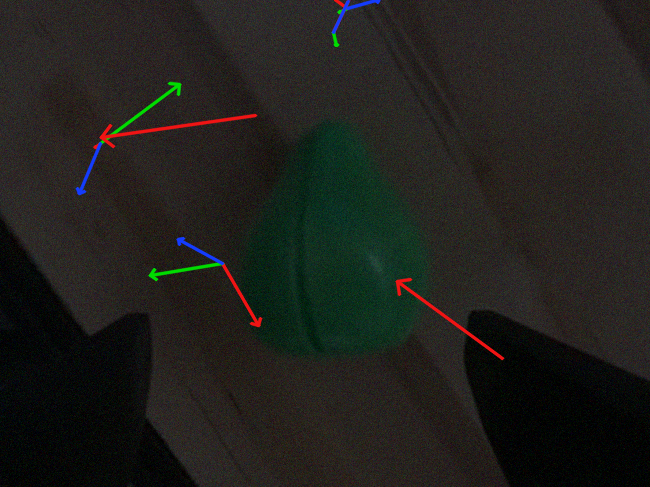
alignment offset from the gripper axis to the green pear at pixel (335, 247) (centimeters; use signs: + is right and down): [0.6, -0.7]
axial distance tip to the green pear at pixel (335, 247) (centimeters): 2.6
